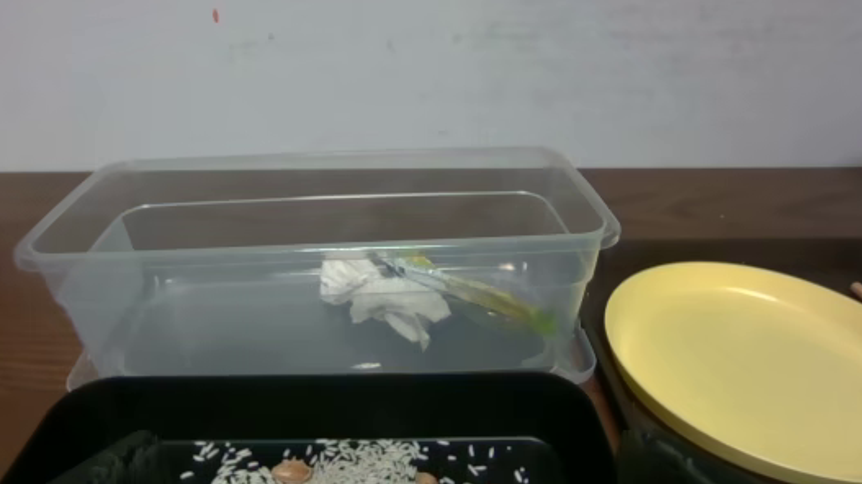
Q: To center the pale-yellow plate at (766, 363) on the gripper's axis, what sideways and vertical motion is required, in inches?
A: right 9.2, then down 4.9
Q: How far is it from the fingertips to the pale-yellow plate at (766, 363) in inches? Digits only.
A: 13.0
